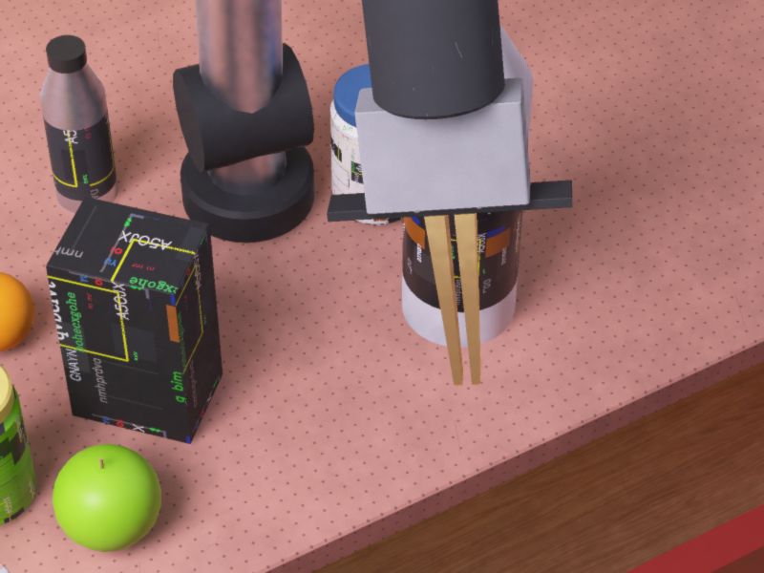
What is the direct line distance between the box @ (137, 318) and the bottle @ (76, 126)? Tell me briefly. About 0.24 m, straight-line.
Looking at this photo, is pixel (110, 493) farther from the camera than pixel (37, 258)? No.
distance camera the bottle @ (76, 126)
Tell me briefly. Roughly 1.53 m.
